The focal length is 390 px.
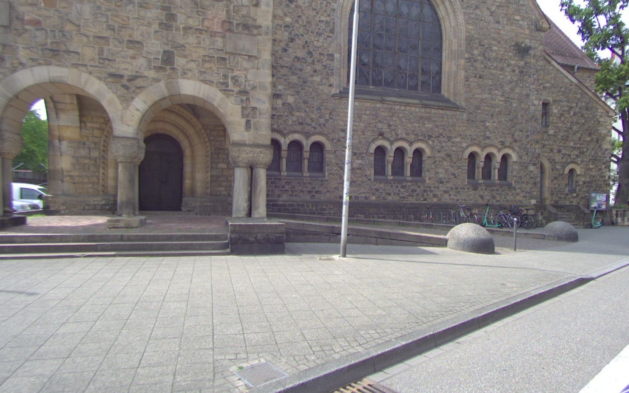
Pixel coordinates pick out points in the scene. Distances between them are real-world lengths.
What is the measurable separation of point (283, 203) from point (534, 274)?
11467 mm

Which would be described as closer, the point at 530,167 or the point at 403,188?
the point at 403,188

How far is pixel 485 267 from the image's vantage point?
25.8 feet

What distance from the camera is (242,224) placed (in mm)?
8268

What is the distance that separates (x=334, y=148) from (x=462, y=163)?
695cm

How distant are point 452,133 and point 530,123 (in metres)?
4.91

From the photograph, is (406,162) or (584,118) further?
(584,118)

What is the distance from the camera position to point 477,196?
20312 millimetres

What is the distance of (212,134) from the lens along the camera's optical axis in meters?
15.0

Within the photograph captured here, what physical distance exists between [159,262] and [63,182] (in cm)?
906

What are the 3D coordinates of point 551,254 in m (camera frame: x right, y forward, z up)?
(6.38, 10.30, -1.50)

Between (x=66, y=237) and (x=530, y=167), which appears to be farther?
(x=530, y=167)

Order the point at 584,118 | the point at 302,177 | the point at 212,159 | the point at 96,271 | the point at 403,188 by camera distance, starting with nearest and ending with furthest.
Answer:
the point at 96,271 < the point at 212,159 < the point at 302,177 < the point at 403,188 < the point at 584,118

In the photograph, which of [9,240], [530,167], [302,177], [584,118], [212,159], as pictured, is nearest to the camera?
[9,240]

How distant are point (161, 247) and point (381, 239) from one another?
5698mm

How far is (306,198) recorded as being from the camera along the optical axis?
17.6m

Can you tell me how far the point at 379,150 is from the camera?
62.7 feet

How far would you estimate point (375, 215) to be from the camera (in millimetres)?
18497

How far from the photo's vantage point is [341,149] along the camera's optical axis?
59.5ft

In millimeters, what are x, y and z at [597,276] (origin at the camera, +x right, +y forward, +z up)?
(5898, 7969, -1606)

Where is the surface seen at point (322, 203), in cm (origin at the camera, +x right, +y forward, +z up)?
(39, 1781, -29)

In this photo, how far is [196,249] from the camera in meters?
8.17

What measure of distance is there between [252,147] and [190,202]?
6034mm
